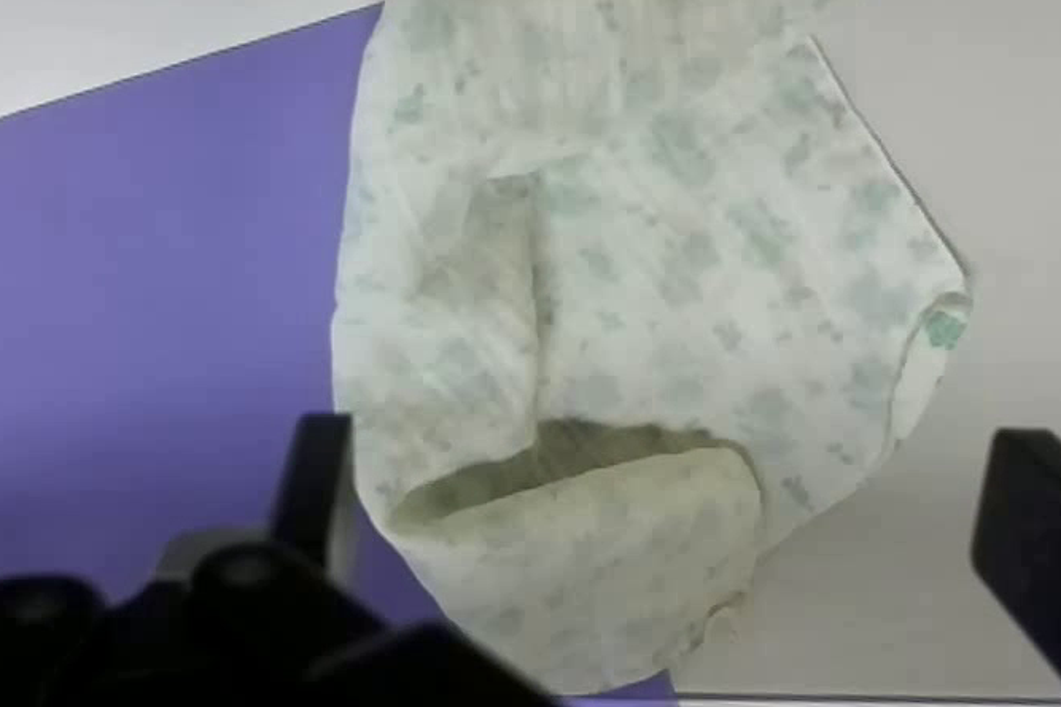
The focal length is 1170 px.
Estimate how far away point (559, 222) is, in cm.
36.8
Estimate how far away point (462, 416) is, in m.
0.357
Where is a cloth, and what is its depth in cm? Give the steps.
Location: (649, 274)
Edges: (338, 286), (873, 138)
Size in pixels = sqrt((873 - 338)^2 + (286 - 138)^2) = 555 px
Actual size: about 17.4 cm
Distance = focal length * actual size / size in pixels = 1170 * 17.4 / 555 = 36.7 cm
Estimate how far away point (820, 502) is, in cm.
40.8
